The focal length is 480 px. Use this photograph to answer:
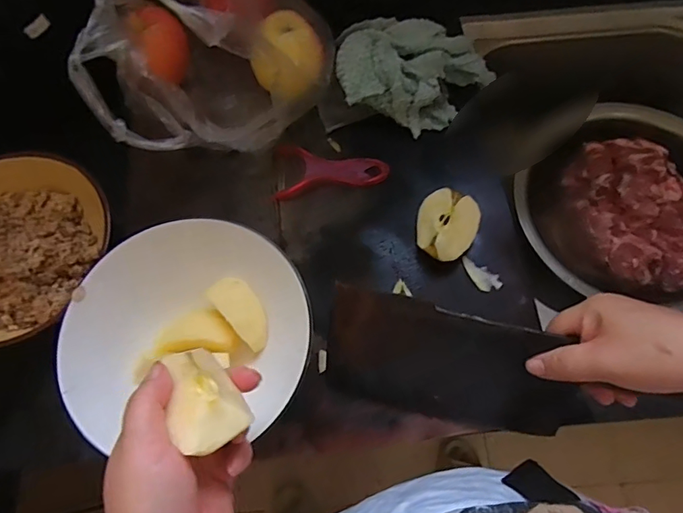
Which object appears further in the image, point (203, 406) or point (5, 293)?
point (5, 293)

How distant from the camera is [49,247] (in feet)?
1.486

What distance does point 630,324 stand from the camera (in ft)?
0.996

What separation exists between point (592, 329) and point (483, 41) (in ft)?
1.351

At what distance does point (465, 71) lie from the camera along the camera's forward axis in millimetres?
524

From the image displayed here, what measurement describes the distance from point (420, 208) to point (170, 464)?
32.5 centimetres

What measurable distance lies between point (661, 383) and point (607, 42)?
1.712 ft

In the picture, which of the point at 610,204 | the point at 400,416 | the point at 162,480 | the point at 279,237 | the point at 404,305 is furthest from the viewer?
the point at 610,204

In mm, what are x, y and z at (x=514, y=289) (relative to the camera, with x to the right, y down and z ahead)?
(166, 31, 459)

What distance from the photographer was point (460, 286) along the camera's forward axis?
0.461 metres

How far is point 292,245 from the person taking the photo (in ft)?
1.557

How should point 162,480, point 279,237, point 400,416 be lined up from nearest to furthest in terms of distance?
point 162,480 → point 400,416 → point 279,237

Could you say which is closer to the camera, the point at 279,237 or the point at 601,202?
the point at 279,237

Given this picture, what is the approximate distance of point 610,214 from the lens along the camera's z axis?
2.064 ft

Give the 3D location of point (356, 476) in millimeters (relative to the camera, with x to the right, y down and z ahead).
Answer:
(35, 523, 1141)

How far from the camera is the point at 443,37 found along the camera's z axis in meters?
0.517

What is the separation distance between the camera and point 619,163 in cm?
64.6

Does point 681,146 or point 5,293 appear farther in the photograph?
point 681,146

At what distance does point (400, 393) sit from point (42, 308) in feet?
1.102

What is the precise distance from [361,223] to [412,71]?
0.541 ft

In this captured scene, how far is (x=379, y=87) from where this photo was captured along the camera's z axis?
0.497m

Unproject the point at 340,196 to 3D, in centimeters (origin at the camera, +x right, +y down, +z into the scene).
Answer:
(-0.1, -6.3, 49.8)

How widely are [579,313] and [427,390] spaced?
136 mm
